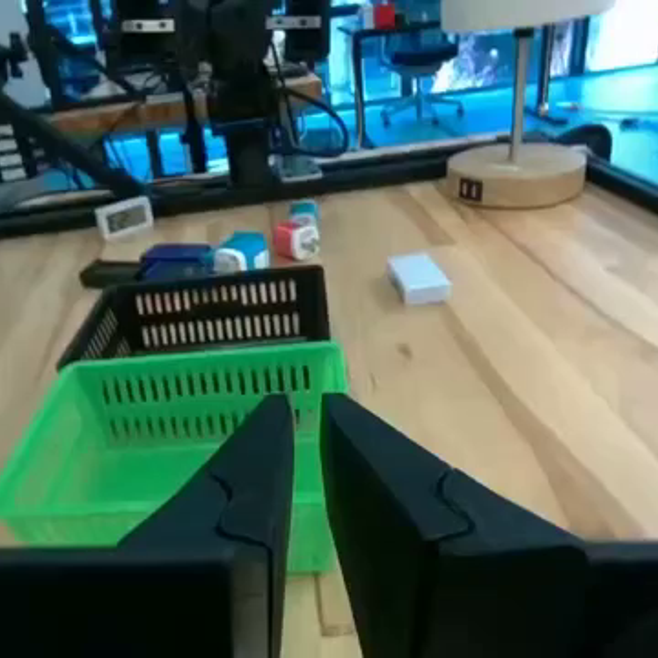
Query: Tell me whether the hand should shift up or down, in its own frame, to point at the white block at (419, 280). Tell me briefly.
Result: Move down.
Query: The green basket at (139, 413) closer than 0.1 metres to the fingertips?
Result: no
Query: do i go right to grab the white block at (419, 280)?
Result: yes
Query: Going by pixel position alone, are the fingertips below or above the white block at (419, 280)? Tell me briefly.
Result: The fingertips appear below the white block at (419, 280) in the picture.
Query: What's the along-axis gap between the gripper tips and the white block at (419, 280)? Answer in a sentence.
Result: The forward offset of the white block at (419, 280) from the gripper's fingertips along the gripper's axis is 34.9 centimetres.
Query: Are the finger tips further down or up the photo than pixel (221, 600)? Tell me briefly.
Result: In the photo, the finger tips appear further up.
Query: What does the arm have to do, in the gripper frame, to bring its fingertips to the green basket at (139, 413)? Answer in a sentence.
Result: Move the gripper 7.8 centimetres to the left, 10.8 centimetres down and 20.1 centimetres forward.
